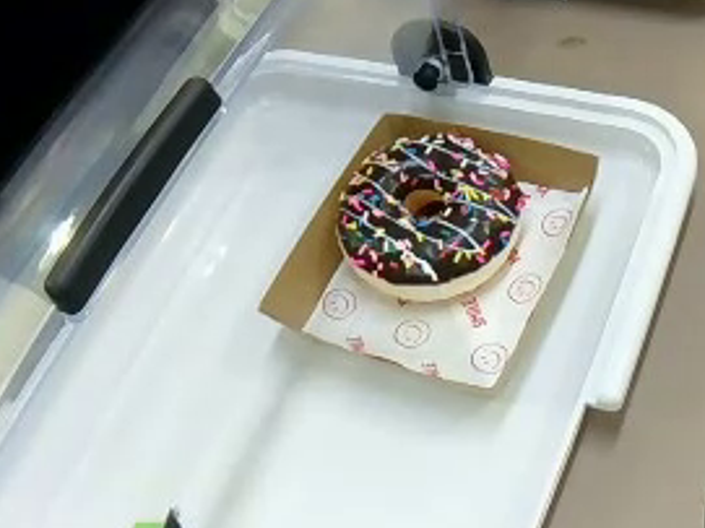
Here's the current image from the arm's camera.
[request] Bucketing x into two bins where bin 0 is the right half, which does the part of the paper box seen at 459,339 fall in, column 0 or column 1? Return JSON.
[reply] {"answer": "column 0"}
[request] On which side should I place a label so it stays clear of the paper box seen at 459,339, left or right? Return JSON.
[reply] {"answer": "left"}
